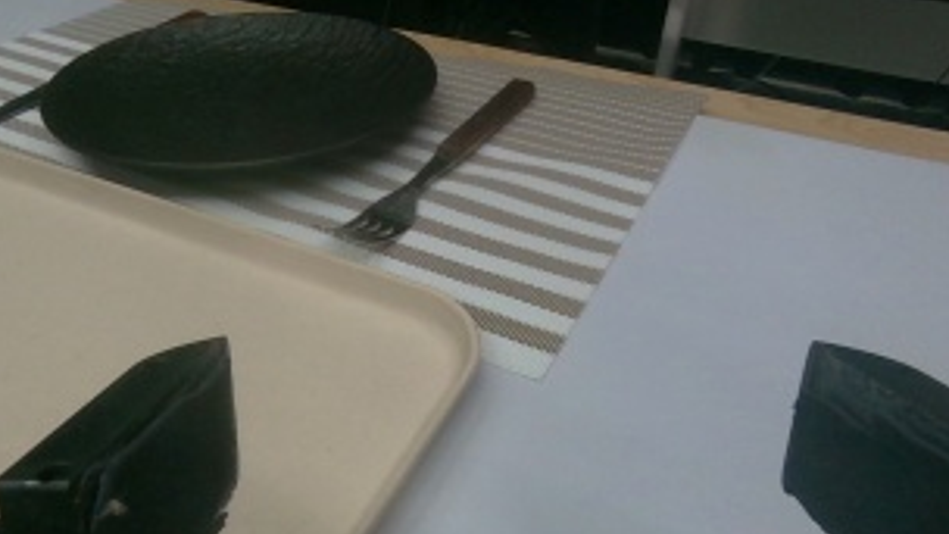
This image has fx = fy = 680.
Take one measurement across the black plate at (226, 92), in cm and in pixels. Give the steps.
Real size ≈ 20.4 cm
Edges: (41, 105), (436, 76)
Apparent size = √((436 − 41)² + (105 − 76)²) = 396 px
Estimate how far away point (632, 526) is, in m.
0.19
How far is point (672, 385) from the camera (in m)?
0.23
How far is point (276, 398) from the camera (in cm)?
22.4
